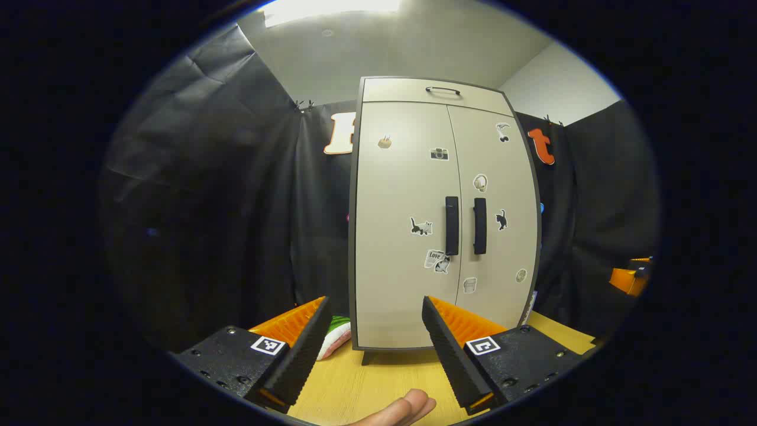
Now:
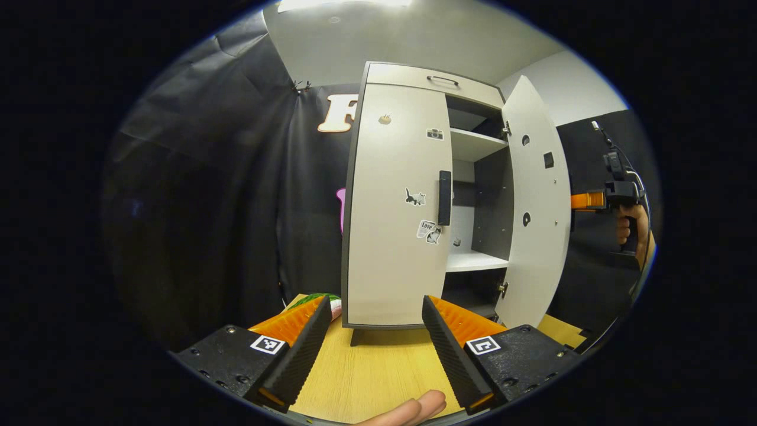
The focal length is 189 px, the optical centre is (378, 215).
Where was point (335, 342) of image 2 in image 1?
[346, 362]
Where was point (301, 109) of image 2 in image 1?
[306, 131]
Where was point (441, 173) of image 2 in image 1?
[447, 199]
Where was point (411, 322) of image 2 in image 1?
[422, 345]
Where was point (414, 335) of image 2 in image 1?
[424, 355]
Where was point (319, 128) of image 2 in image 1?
[325, 150]
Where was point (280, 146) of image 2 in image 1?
[288, 170]
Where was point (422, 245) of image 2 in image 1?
[431, 273]
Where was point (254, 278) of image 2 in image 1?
[269, 301]
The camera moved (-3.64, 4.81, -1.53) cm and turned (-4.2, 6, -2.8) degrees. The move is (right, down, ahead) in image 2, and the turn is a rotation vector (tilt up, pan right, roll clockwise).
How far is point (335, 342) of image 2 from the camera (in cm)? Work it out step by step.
Same point in image 1: (346, 362)
Lens distortion: too large to triangulate
Depth ≈ 48.9 cm
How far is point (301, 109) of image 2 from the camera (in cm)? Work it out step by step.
Same point in image 1: (306, 131)
Lens distortion: too large to triangulate
Depth ≈ 84.3 cm
